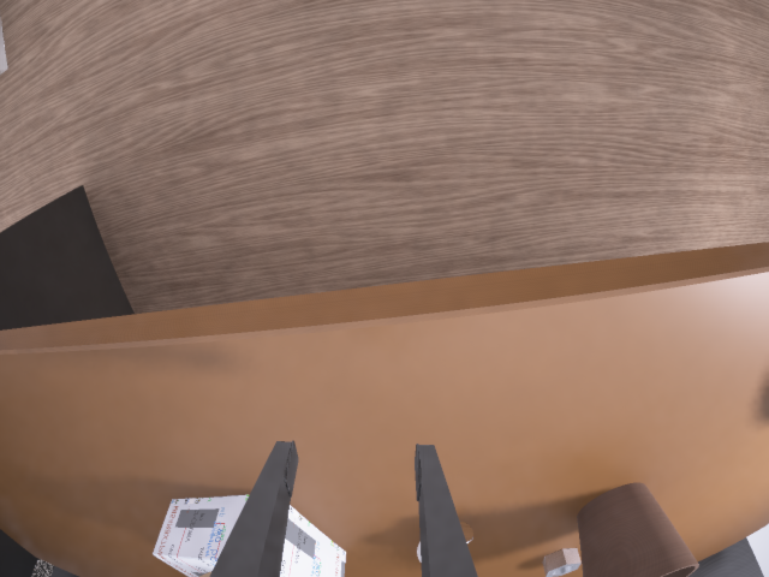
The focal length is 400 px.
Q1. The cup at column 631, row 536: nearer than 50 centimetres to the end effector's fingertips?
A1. Yep

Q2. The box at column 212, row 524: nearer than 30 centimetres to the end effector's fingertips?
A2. Yep

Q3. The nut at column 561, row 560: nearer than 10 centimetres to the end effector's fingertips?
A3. Nope

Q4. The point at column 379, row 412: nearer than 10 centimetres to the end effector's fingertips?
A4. Yep

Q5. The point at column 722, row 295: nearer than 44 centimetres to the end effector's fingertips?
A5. Yep

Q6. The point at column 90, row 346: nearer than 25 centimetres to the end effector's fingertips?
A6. Yep

